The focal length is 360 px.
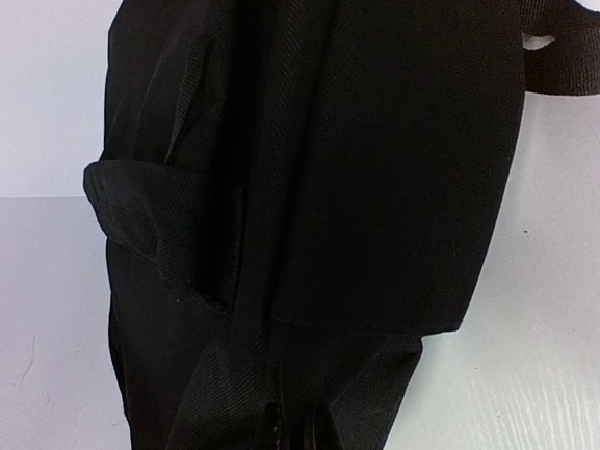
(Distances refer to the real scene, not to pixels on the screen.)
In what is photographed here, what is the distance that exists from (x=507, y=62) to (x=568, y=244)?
0.080m

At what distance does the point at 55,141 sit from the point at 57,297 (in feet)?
1.076

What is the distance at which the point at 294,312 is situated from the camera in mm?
110

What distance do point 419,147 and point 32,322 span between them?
79.6 centimetres

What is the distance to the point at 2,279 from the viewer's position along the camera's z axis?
1.901 ft

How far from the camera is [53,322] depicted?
2.015ft

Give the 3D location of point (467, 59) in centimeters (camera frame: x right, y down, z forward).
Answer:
(5.7, -5.7, 10.5)

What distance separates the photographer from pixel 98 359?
0.638m

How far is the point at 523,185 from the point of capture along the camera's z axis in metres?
0.140

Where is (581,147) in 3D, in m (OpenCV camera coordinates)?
(0.119, -0.034, 0.117)

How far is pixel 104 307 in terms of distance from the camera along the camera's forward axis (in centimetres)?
69.5

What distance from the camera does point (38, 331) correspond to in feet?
1.927

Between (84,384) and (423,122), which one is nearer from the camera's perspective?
(423,122)

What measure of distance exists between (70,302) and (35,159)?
31.2 centimetres

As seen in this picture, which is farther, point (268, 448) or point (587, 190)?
point (587, 190)

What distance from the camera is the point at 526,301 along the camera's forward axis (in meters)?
0.139

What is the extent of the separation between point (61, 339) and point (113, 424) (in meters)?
0.208

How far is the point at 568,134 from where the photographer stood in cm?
12.1

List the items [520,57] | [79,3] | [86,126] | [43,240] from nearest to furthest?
[520,57]
[79,3]
[86,126]
[43,240]

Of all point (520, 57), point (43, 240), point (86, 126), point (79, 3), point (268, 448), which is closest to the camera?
point (268, 448)

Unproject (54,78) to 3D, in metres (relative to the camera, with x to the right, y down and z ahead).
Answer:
(-0.387, -0.234, 0.443)

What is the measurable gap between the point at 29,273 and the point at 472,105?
83.9cm

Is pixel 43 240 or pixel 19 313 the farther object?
pixel 43 240
